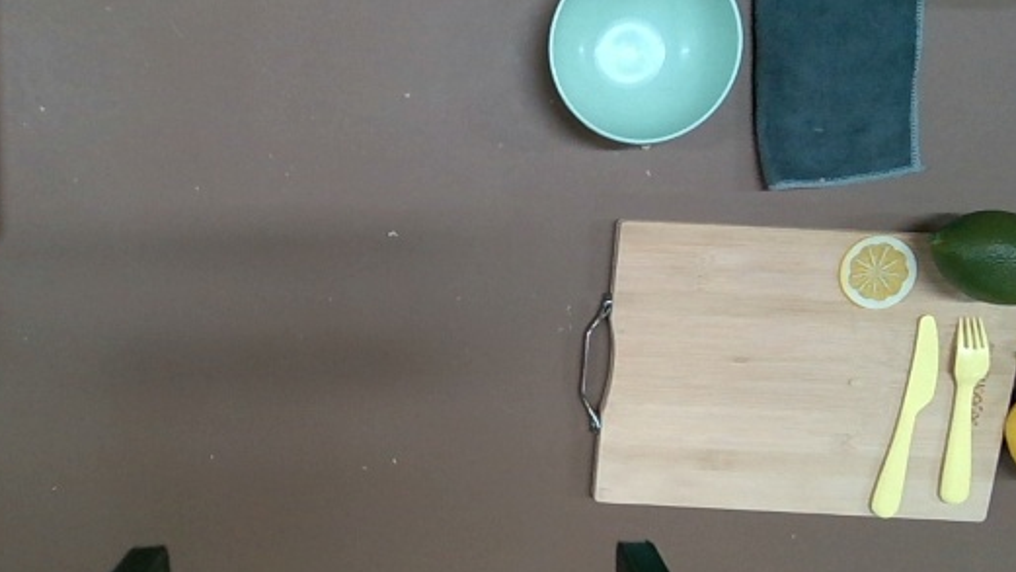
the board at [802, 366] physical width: 32.8 centimetres
